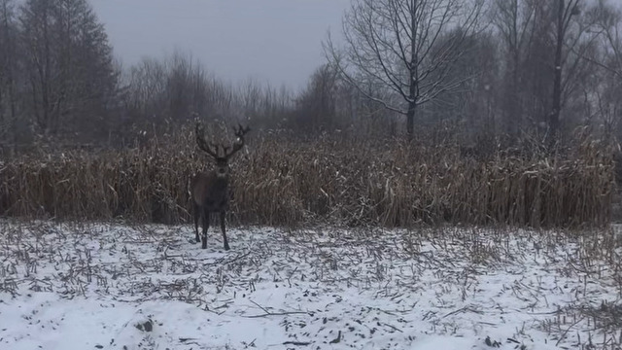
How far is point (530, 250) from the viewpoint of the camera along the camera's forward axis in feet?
24.1

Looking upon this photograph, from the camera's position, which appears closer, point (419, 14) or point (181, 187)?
point (181, 187)

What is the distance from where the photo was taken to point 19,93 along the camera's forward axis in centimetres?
2922

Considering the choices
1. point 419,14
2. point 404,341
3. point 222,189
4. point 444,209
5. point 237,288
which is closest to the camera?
point 404,341

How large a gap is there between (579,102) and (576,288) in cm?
3269

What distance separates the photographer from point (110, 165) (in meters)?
10.6

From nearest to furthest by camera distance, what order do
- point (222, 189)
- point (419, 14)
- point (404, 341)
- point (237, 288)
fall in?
point (404, 341) → point (237, 288) → point (222, 189) → point (419, 14)

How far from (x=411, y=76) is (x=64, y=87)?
22.8 metres

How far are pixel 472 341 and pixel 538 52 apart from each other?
3336 cm

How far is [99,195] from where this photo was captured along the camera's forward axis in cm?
1021

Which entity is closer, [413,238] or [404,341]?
[404,341]

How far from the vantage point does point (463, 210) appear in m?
9.65

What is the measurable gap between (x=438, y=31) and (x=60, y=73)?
23683 mm

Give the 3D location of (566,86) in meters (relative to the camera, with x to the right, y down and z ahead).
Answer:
(14.77, -5.15, 34.09)

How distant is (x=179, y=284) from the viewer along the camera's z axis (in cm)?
609

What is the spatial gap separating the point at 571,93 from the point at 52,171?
31.7 metres

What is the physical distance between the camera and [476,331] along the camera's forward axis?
4.85 metres

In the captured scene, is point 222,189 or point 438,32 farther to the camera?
point 438,32

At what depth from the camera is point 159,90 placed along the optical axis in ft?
121

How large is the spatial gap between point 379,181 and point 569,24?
92.0 feet

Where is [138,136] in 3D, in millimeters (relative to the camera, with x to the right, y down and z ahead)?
(-3471, -772, 11844)

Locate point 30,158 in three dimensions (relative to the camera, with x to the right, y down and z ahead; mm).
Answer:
(-5284, -302, 11094)

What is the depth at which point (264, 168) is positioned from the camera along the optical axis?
10.5 meters
